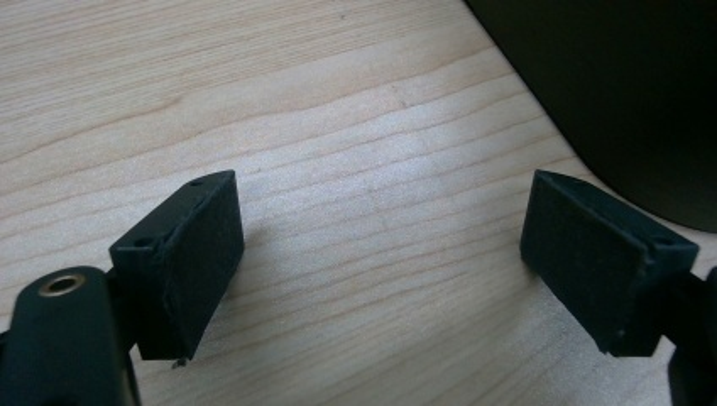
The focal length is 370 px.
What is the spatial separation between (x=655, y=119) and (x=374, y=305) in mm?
82

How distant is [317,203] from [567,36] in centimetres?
8.5

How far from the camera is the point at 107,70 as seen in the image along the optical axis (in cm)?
12.6

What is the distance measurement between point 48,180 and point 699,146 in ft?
0.562

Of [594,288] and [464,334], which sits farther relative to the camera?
[464,334]

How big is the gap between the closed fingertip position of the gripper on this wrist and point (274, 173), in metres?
0.030

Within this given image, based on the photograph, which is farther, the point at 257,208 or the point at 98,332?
the point at 257,208

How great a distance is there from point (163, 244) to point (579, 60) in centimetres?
11.3

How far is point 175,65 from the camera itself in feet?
0.419

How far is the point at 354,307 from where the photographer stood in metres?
0.094

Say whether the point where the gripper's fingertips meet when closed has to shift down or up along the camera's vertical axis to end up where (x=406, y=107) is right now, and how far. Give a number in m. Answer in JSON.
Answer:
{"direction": "up", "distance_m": 0.027}

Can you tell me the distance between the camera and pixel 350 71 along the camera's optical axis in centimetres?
12.7

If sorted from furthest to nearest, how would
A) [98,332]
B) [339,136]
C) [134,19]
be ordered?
1. [134,19]
2. [339,136]
3. [98,332]

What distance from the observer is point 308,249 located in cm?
10.0

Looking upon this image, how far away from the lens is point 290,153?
0.113 m

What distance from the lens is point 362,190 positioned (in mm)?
108

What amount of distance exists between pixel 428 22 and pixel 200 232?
0.371 feet

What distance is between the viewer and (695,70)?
7.6 cm

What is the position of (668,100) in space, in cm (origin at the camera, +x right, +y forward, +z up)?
(7.0, 8.3, 2.3)

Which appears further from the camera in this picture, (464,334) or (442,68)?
(442,68)

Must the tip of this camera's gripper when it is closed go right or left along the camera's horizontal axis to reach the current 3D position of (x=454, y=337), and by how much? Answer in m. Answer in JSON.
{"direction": "right", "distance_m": 0.019}

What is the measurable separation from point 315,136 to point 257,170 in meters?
0.021

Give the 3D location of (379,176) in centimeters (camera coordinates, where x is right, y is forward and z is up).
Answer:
(0.6, 11.0, 0.8)

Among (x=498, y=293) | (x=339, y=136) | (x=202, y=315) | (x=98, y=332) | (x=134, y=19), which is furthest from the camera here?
(x=134, y=19)

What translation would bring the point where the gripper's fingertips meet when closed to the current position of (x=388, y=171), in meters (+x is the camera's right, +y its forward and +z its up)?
(0.004, 0.003, 0.005)

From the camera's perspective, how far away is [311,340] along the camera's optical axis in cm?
9.1

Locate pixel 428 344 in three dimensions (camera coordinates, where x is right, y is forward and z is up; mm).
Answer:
(17, 91, -35)
